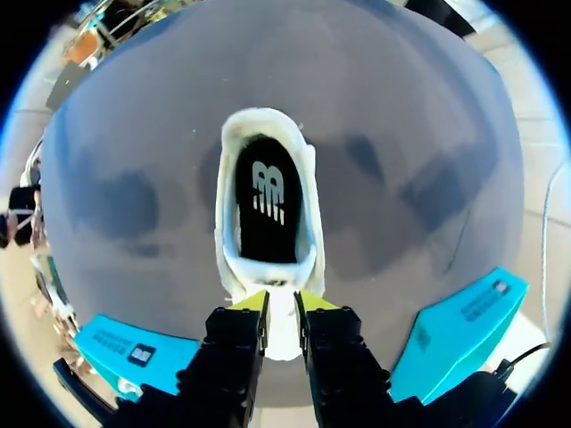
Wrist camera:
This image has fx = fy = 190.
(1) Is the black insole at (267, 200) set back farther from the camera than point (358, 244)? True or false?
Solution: False.
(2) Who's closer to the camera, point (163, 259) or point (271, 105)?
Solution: Point (271, 105).
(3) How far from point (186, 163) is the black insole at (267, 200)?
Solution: 12.4 centimeters.
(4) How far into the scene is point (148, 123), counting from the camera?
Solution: 19.4 centimeters.
